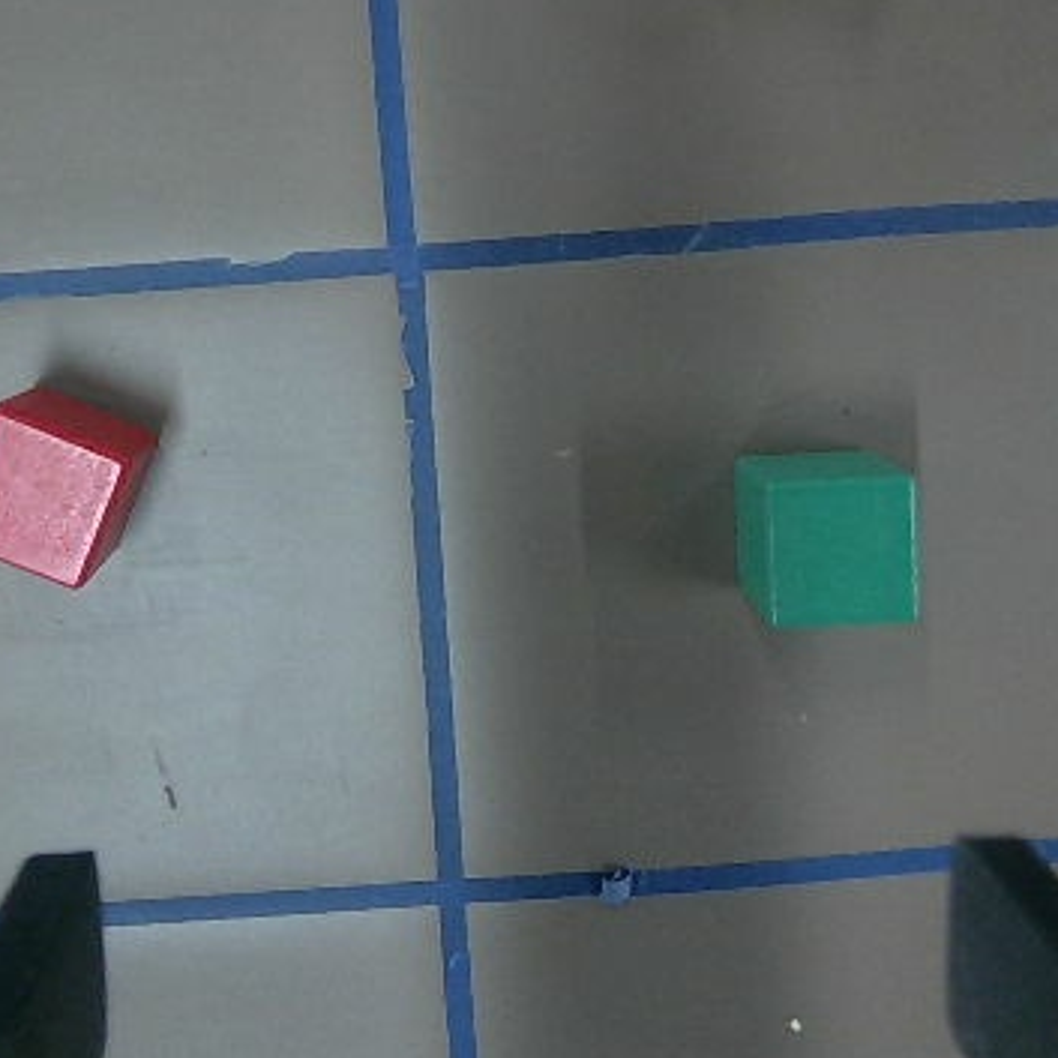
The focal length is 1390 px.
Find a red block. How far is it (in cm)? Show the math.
Pixel: (55, 475)
Endpoints: (19, 564), (84, 402)
Size in pixels = sqrt((84 - 19)**2 + (564 - 402)**2) = 175 px
Actual size ~ 6.1 cm
Depth = focal length * actual size / size in pixels = 1390 * 6.1 / 175 = 48.5 cm
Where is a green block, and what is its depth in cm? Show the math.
Pixel: (828, 520)
Endpoints: (738, 540), (915, 540)
Size in pixels = 915 - 738 = 177 px
Actual size ~ 5.9 cm
Depth = focal length * actual size / size in pixels = 1390 * 5.9 / 177 = 46.3 cm
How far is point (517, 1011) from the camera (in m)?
0.529
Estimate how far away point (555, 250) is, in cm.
49.2
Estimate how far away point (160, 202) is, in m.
0.491
